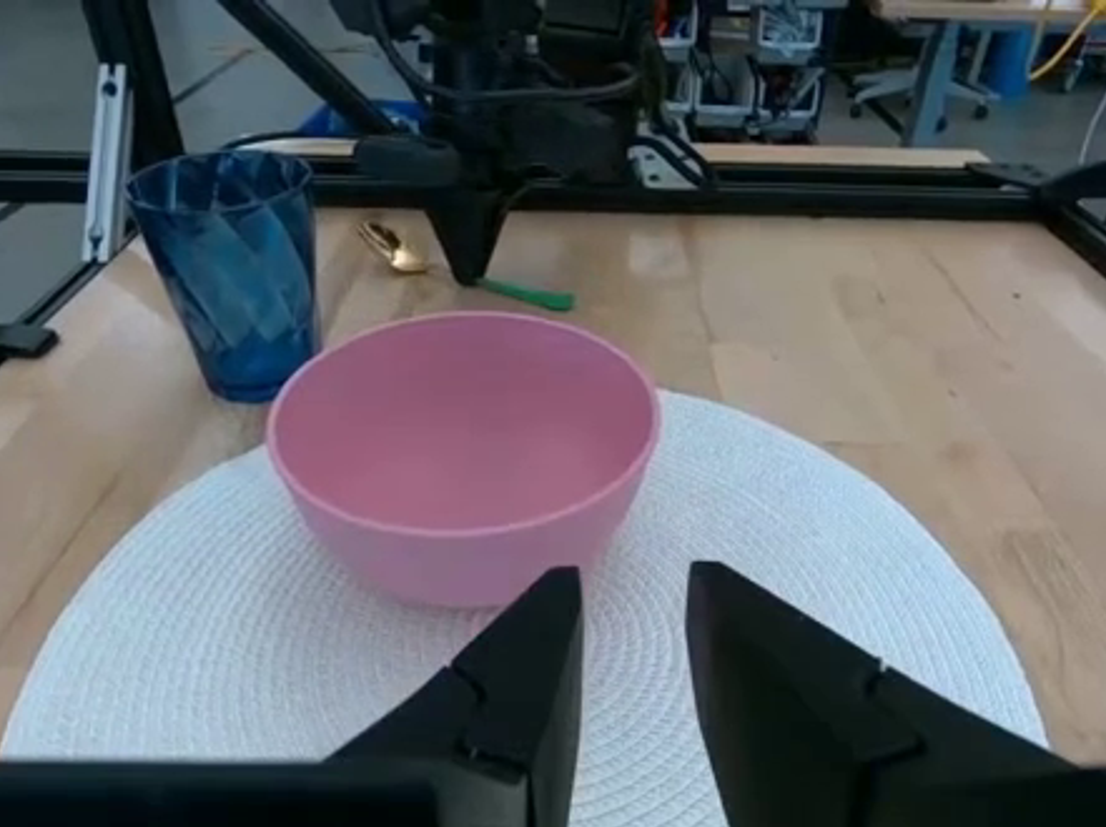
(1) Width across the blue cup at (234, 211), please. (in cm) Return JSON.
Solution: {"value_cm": 7.3}
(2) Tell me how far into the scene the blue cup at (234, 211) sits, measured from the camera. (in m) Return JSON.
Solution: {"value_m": 0.379}
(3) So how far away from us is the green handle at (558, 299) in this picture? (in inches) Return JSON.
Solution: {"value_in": 21.4}
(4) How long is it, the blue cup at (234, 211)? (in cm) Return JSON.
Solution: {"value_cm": 13.1}
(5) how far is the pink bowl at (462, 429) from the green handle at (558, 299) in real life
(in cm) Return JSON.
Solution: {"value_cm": 18.7}
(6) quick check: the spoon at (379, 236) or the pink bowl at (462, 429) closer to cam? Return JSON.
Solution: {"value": "pink bowl"}
